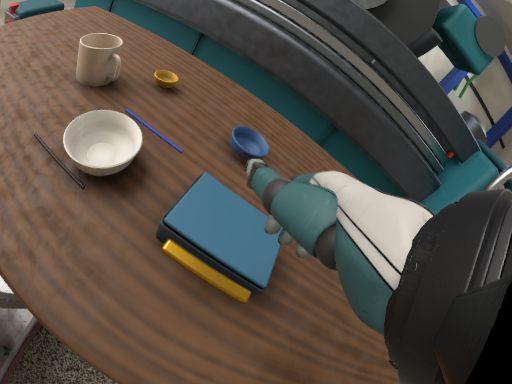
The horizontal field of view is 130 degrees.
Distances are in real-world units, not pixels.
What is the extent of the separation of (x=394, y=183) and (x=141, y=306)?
1.283 m

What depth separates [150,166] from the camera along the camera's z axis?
0.384 m

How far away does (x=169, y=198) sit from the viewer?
0.369m

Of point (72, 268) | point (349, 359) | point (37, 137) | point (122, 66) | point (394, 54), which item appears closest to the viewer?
point (72, 268)

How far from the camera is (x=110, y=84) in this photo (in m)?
0.441

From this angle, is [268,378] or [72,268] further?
[268,378]

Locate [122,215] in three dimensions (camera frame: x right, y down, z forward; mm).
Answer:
(-206, 36, 304)

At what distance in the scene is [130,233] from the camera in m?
0.297

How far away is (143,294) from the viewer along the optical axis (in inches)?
10.14

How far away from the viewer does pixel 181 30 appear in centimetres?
102.7

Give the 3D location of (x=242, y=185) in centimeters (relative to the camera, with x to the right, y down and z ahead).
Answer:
(-2.9, -1.4, 48.5)

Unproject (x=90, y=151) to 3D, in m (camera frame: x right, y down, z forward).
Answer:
(-0.292, -0.071, 0.318)

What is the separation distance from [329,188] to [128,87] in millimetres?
578

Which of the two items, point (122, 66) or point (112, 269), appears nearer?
point (112, 269)

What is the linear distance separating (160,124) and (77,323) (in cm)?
41.8

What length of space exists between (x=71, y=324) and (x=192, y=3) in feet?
4.274

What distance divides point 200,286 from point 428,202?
1.280m

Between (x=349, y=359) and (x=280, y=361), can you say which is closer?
(x=280, y=361)

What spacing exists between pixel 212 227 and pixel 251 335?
0.593 feet

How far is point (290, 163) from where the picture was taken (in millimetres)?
644

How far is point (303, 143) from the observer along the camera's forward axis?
0.773 metres

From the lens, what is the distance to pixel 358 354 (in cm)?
36.6

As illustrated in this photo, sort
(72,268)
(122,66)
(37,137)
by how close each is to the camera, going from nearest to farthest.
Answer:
(72,268), (37,137), (122,66)
